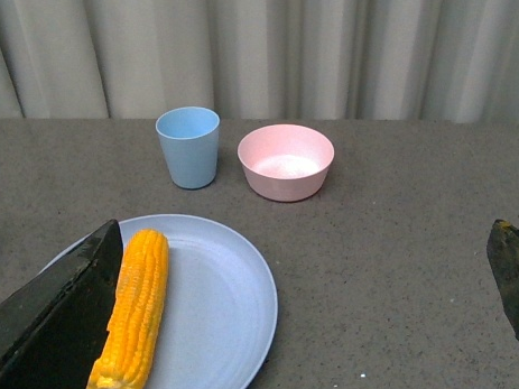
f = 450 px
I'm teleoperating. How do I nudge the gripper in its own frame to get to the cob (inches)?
left by 4 in, down by 9 in, forward by 4 in
